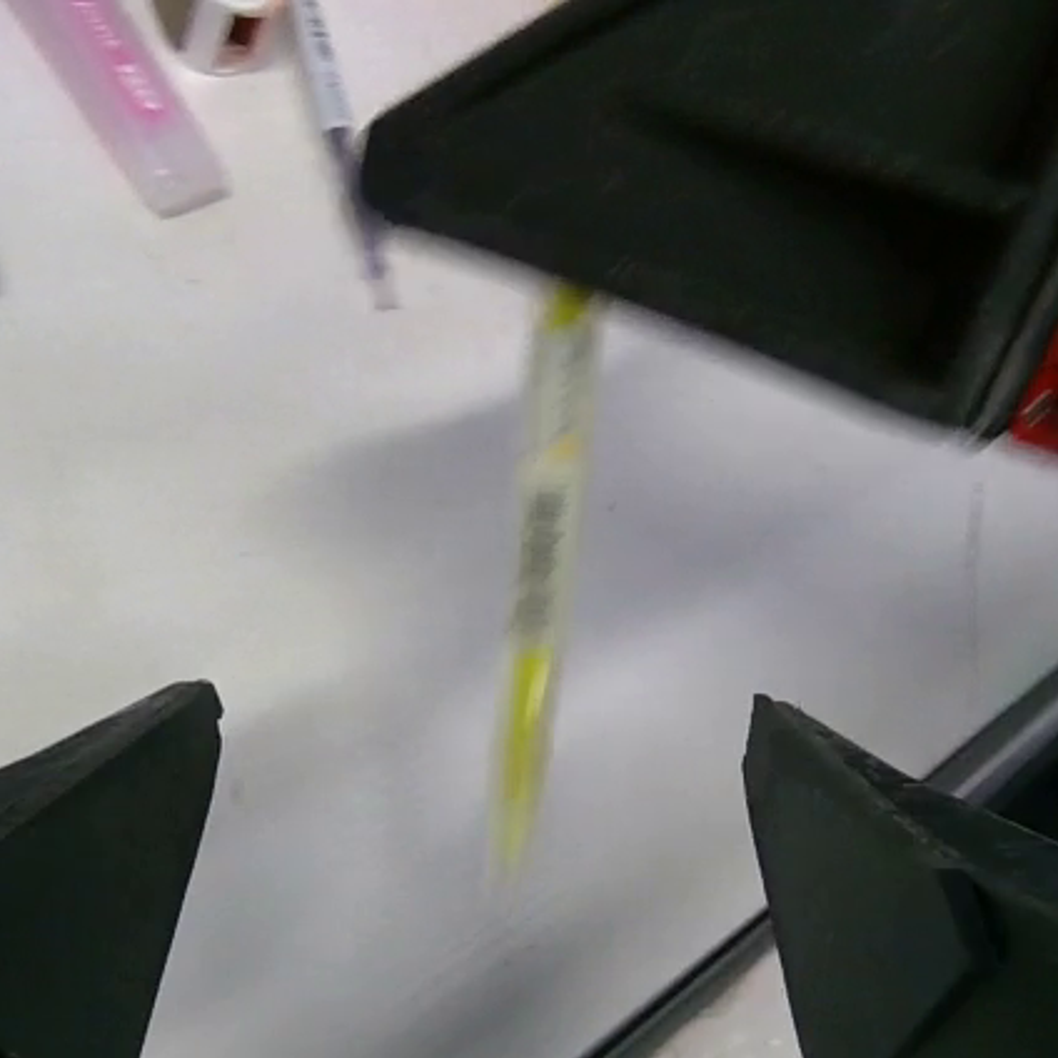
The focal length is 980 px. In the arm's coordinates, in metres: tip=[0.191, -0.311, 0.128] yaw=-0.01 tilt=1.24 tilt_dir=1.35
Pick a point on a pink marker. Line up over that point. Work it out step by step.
Pink marker: at (91, 38)
Going straight down, the gripper lands at: (256, 788)
Gap right in the picture: about -0.066 m
Gap up in the picture: about 0.182 m
Picture right, in the arm's axes = (cos(yaw), sin(yaw)) = (cos(-0.01), sin(-0.01)) = (1.000, -0.010)
Picture up, in the arm's axes = (-sin(yaw), cos(yaw)) = (0.010, 1.000)
Move = gap right * picture right + gap up * picture up = -0.066 * (1.000, -0.010) + 0.182 * (0.010, 1.000) = (-0.064, 0.183) m
Target = tip + move = (0.191, -0.311) + (-0.064, 0.183) = (0.127, -0.128) m
Distance to move = sqrt((-0.064)^2 + 0.183^2) = 0.194 m
Lined up to begin with (within 0.02 m)? 0.194 >= 0.02, so no
